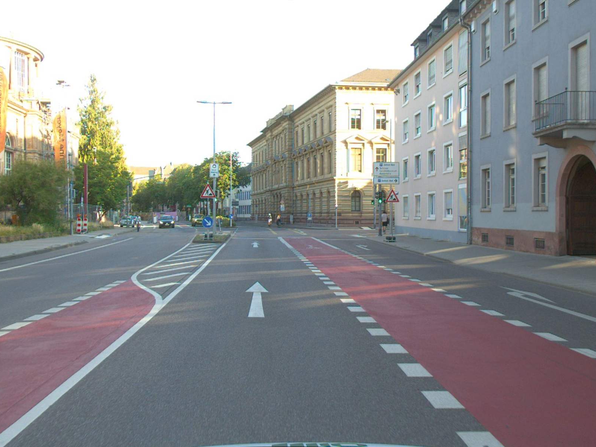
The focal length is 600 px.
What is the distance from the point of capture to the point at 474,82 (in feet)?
101

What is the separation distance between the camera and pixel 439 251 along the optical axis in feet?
83.1

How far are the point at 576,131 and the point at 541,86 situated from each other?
4.94 m

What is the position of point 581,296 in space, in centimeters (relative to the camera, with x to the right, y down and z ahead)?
(564, 139, 1209)

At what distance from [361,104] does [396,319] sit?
66.3 meters

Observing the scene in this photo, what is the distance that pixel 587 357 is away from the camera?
21.8ft

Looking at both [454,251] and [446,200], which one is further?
[446,200]

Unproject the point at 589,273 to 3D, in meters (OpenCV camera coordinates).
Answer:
(7.76, 1.26, 16.17)

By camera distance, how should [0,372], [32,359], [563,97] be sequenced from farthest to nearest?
[563,97] → [32,359] → [0,372]

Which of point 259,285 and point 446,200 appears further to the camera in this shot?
point 446,200

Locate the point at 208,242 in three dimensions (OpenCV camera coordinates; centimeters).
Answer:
(-437, 89, 2936)

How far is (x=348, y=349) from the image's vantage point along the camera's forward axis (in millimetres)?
6829

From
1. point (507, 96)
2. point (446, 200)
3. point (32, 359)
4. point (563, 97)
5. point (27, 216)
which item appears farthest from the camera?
point (27, 216)

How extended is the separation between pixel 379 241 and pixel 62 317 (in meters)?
26.6

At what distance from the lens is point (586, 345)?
7328mm

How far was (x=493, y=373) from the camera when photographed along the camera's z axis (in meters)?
5.85

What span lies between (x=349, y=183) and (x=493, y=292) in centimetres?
6092

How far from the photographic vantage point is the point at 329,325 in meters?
8.27

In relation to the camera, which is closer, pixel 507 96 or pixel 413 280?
pixel 413 280

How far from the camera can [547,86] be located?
2280 centimetres

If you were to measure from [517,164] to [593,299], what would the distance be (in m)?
14.9

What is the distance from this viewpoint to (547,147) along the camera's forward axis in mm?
22954

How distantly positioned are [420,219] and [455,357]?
35031mm
